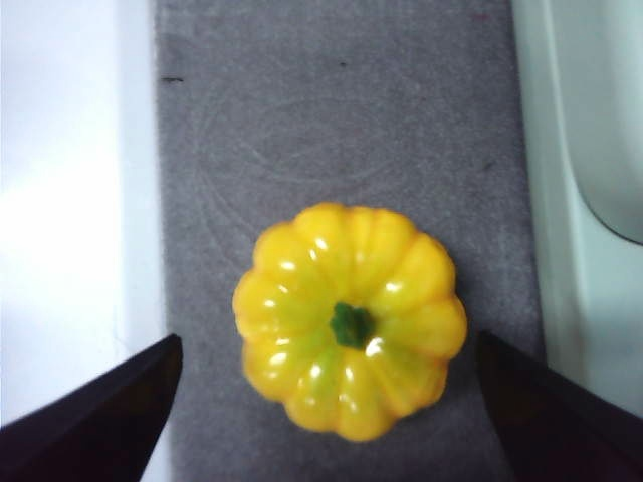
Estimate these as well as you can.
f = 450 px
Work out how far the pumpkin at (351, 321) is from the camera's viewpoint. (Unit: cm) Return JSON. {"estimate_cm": 13.7}
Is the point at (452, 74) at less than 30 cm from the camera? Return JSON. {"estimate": true}
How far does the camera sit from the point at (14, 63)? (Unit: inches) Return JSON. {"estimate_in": 8.0}
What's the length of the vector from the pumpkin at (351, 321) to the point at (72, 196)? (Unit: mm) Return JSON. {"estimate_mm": 140}
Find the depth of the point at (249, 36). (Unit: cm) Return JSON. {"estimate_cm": 20.4}
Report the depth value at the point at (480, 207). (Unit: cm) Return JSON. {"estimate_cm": 19.6}
